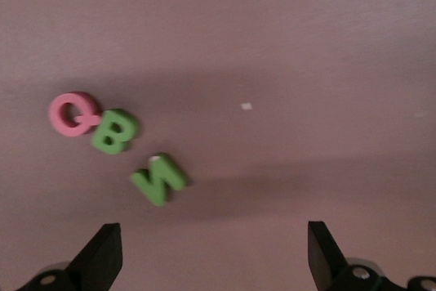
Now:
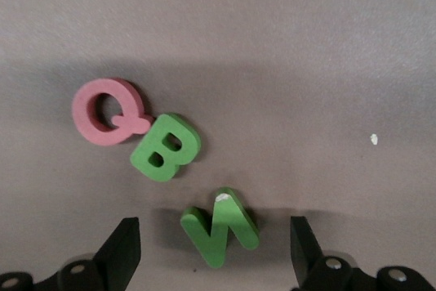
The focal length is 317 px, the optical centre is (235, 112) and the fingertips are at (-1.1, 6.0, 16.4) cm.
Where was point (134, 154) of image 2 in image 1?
[93, 139]
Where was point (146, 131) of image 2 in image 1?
[99, 123]
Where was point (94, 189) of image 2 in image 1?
[71, 166]
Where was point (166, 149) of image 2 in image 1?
[112, 132]
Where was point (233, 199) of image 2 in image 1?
[163, 158]
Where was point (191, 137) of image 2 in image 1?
[127, 123]
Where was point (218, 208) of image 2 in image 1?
[152, 166]
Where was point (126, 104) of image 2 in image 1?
[83, 107]
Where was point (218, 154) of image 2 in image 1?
[151, 131]
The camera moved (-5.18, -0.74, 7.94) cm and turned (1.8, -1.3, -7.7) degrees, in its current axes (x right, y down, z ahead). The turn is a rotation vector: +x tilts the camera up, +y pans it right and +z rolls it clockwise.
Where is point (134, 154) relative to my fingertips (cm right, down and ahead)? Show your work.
In image 1: (93, 139)
Lens distortion: small
Without the rotation = (93, 139) rotated by (-1.8, 1.3, 7.7) degrees = (98, 130)
Parallax in x = 98 - 134 = -36 px
Pixels from centre = 98 - 235 = -137 px
Depth = (focal length * move right - pixels from centre * move ahead) / parallax = (317 * (-5.18) - (-137) * 7.94) / (-36) = (-1642.06 - (-1087.78)) / (-36) = -554.28 / (-36) = 15.4 cm
Right of the camera = (x - centre x) * depth / focal length = (134 - 235) * 15.4 / 317 = -4.9 cm
Down from the camera = (y - centre y) * depth / focal length = (154 - 112) * 15.4 / 317 = 2.0 cm
From the fingertips = (right, down, depth) - fingertips = (-4.9, 2.0, 15.4) - (-1.1, 6.0, 16.4) = (-3.8, -4.0, -1.0) cm
Would the fingertips close on that exact spot? no
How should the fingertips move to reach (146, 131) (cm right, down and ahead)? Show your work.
In image 1: (99, 123)
Lens distortion: small
Without the rotation = (99, 123) rotated by (-1.8, 1.3, 7.7) degrees = (106, 115)
Parallax in x = 106 - 146 = -40 px
Pixels from centre = 106 - 235 = -129 px
Depth = (focal length * move right - pixels from centre * move ahead) / parallax = (317 * (-5.18) - (-129) * 7.94) / (-40) = (-1642.06 - (-1024.26)) / (-40) = -617.8 / (-40) = 15.4 cm
Right of the camera = (x - centre x) * depth / focal length = (146 - 235) * 15.4 / 317 = -4.3 cm
Down from the camera = (y - centre y) * depth / focal length = (131 - 112) * 15.4 / 317 = 0.9 cm
From the fingertips = (right, down, depth) - fingertips = (-4.3, 0.9, 15.4) - (-1.1, 6.0, 16.4) = (-3.2, -5.1, -1.0) cm
Would the fingertips close on that exact spot? no
